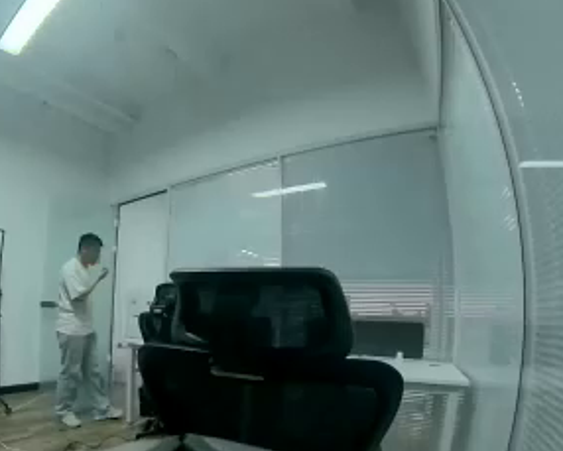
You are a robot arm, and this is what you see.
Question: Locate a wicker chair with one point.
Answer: wicker chair not visible

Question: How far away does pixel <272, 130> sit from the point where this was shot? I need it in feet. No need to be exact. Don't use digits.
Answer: ten feet

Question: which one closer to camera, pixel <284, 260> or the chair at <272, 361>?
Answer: the chair at <272, 361>

